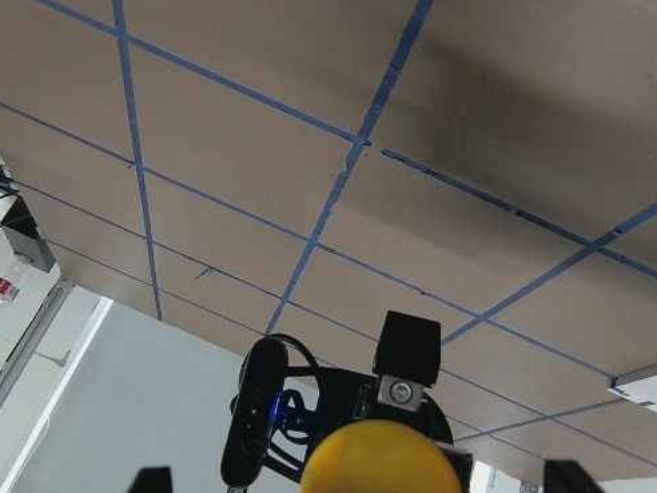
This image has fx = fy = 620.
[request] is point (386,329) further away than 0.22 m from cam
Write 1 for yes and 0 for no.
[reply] 1
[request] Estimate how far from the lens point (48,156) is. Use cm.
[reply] 85.9 cm.
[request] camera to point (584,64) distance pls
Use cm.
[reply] Roughly 42.1 cm from the viewpoint.
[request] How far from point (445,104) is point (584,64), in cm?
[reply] The distance is about 11.0 cm.
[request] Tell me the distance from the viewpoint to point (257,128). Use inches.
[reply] About 24.4 in from the camera.
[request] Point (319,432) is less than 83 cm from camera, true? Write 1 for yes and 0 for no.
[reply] 1
